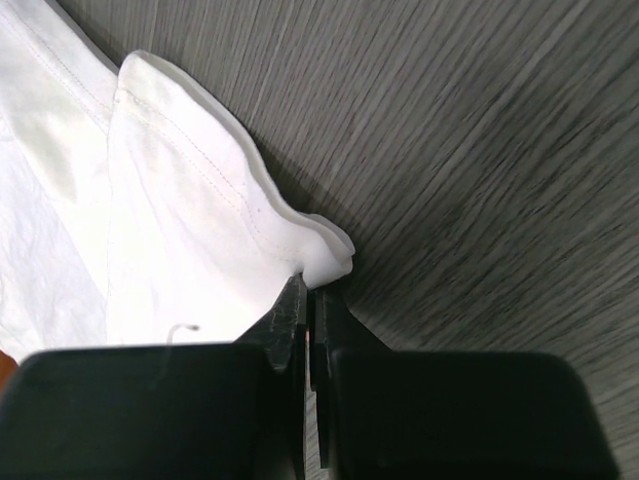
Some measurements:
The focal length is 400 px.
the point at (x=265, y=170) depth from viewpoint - 14.7 cm
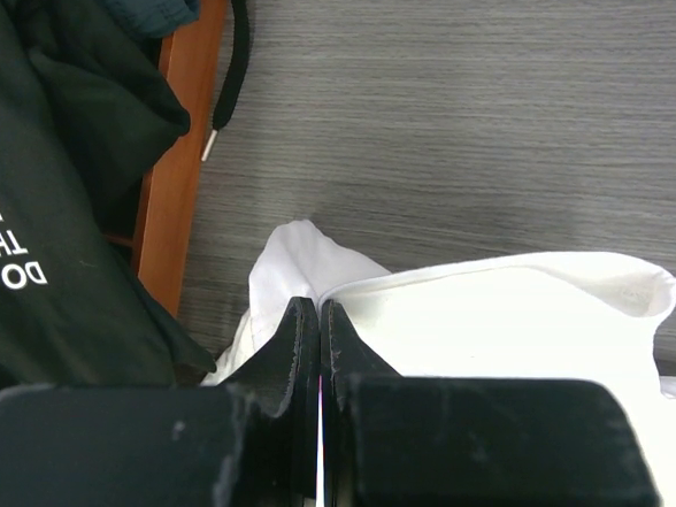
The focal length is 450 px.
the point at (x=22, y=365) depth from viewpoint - 21.2 cm
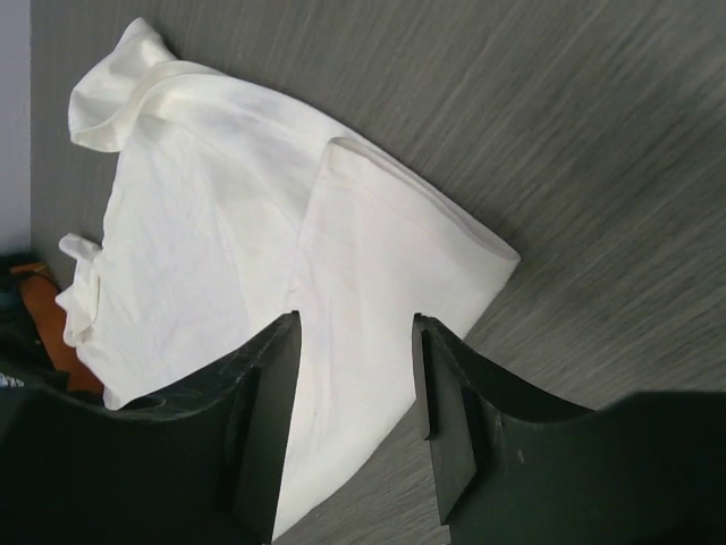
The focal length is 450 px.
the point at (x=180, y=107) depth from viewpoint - 32.6 cm
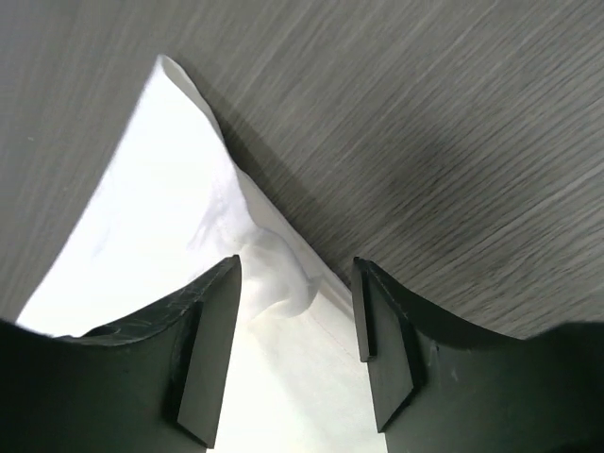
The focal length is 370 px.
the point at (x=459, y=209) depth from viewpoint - 15.1 cm
